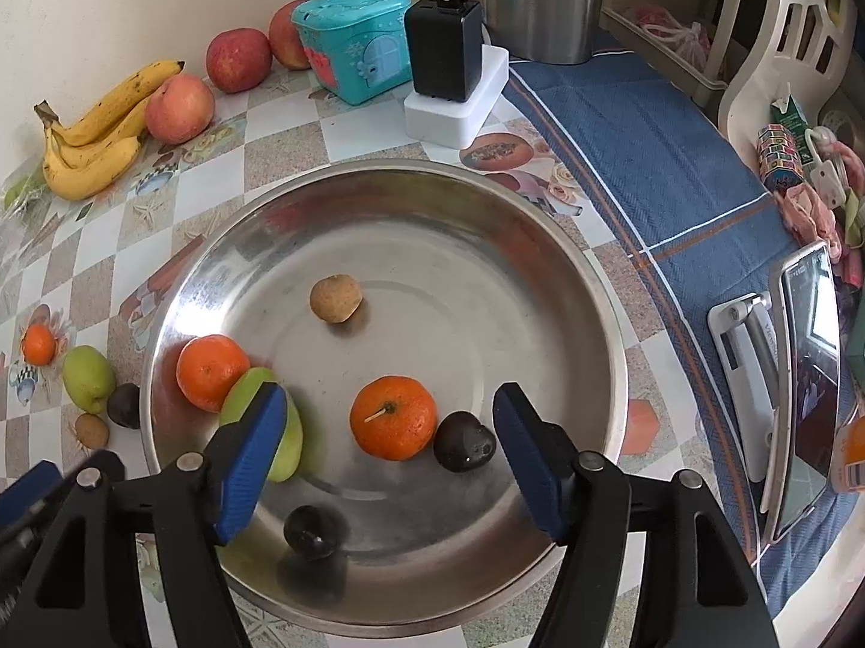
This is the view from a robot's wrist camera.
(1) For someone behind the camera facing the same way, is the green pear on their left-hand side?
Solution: yes
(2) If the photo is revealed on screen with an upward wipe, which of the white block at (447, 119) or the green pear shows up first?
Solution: the green pear
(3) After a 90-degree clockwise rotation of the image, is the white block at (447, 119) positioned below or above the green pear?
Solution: below
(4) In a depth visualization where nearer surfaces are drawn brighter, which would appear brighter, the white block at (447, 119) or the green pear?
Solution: the green pear
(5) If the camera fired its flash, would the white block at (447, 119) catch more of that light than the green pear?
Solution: no
